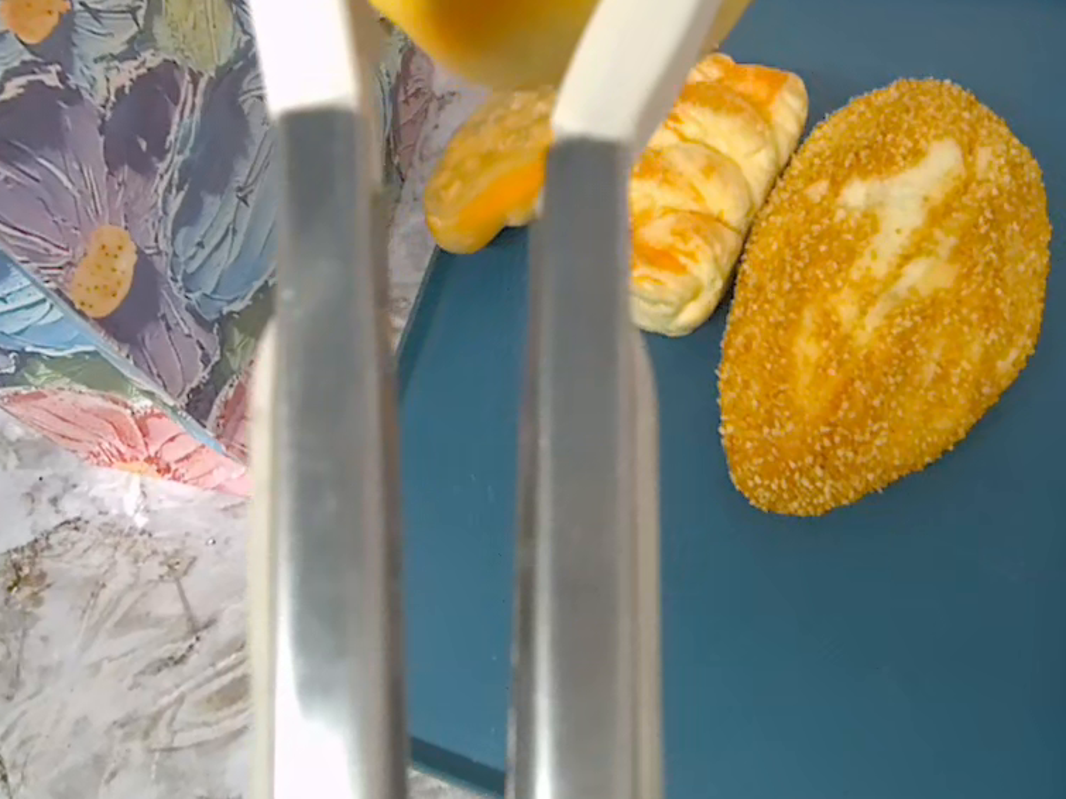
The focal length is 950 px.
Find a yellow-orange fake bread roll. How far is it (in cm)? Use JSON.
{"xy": [891, 281], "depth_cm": 31.0}
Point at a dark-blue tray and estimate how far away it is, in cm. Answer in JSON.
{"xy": [891, 645], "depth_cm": 32.0}
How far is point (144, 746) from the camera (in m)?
0.371
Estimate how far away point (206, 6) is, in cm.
28.3
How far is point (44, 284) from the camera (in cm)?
26.2
